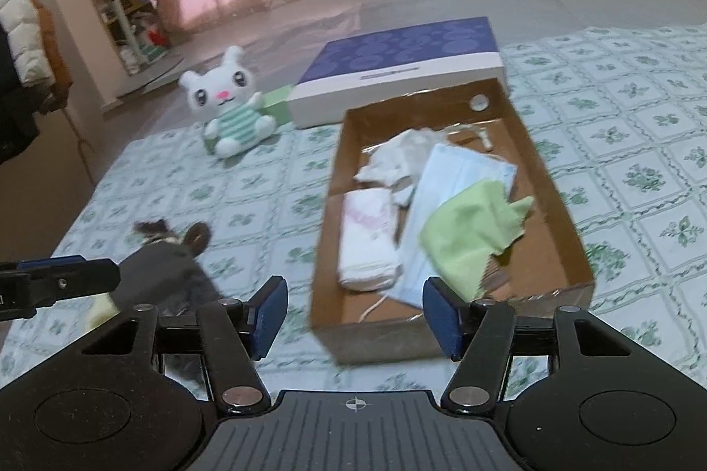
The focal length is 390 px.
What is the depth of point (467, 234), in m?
0.340
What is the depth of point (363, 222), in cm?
40.0
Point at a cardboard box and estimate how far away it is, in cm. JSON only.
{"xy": [558, 207], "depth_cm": 30.0}
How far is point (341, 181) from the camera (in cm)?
43.9
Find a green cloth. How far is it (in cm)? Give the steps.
Pixel: (465, 233)
Edges: (434, 211), (506, 253)
Apparent size = √((506 − 434)² + (253 − 211)²) = 83 px
True size ≈ 7.7 cm
Distance = focal length × true size ÷ apparent size = 390 × 7.7 ÷ 83 = 36.2 cm
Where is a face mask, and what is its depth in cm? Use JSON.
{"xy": [450, 176], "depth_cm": 39.1}
